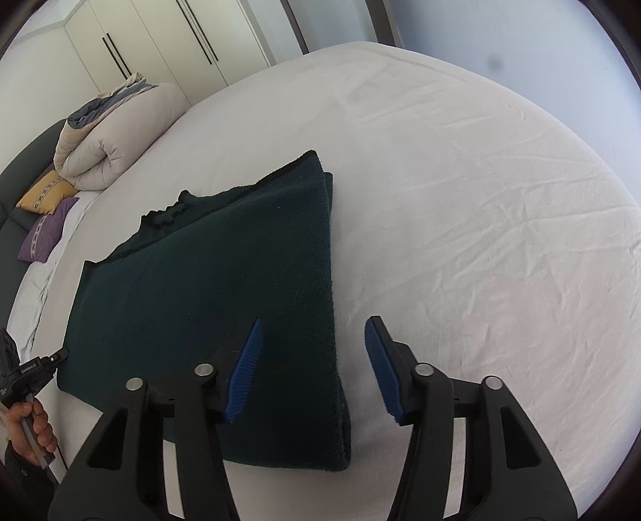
Camera-to-surface at [428, 407] range? Tell me briefly. Answer: 2.3 inches, roughly.
How far away does the surface at [446, 264] sit from the point where this was shot? Tell me briefly. Answer: Maybe 6.9 inches.
Depth difference? the surface at [289, 255] vs. the surface at [230, 353]. Tell me briefly. Answer: The gap is 4.4 inches.
Depth estimate for the surface at [227, 264], please. Tell me briefly. Answer: It's roughly 8.4 inches from the lens.
Taking 2 inches as the threshold, is the surface at [281, 454] beyond it from the camera? (Y/N) Answer: Y.
